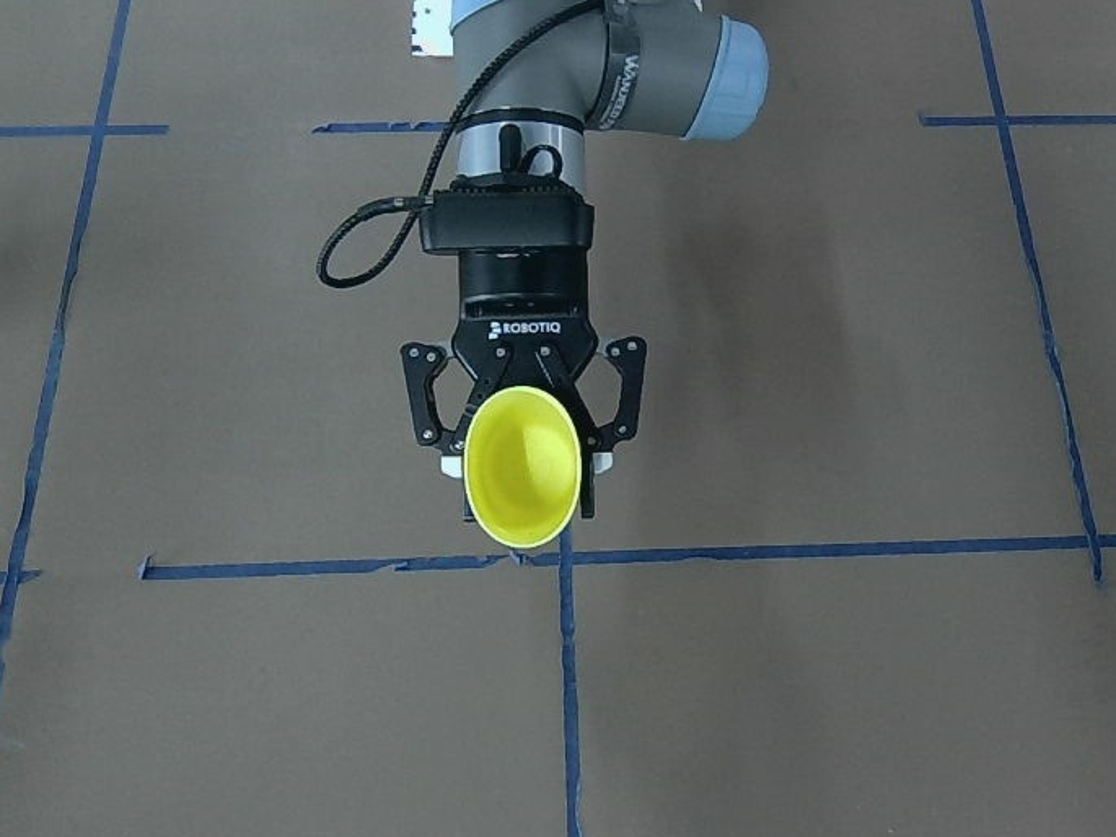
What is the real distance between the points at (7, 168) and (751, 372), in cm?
65.5
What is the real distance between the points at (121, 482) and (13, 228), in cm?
25.6
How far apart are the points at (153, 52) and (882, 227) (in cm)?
66.7
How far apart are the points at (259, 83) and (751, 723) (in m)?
0.698
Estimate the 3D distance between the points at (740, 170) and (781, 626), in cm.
40.6
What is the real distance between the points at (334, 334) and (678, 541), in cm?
32.2
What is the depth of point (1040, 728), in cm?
80.0
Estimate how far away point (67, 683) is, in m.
0.784
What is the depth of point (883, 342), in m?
0.919
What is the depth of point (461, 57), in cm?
63.9
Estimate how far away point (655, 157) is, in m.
0.986
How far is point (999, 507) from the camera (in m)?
0.868
